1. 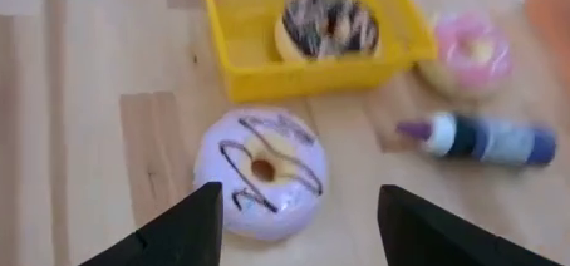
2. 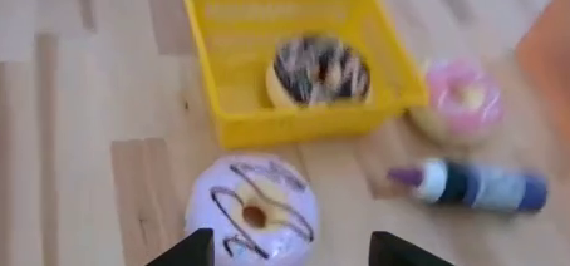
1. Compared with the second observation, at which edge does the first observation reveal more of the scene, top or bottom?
bottom
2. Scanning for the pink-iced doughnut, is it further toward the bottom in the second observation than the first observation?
yes
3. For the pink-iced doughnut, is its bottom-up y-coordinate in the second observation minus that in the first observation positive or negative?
negative
